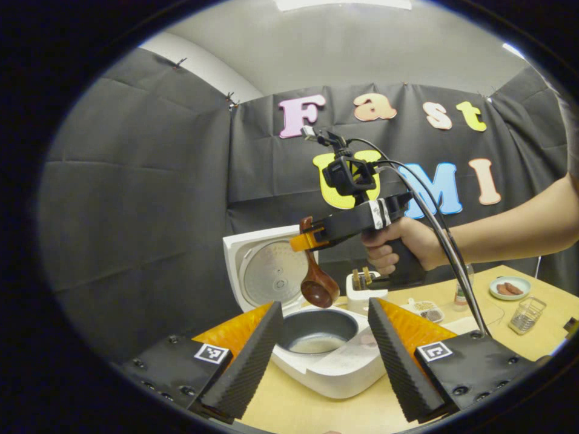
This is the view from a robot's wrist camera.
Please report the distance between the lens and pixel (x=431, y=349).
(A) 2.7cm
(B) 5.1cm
(B)
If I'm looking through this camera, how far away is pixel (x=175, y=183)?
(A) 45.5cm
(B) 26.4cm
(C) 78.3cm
(C)
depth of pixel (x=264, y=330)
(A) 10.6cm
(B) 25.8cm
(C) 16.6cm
(A)
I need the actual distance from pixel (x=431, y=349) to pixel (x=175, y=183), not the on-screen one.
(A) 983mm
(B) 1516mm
(A)
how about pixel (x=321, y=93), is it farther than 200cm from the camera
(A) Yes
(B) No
(B)
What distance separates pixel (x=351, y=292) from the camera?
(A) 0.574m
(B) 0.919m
(A)
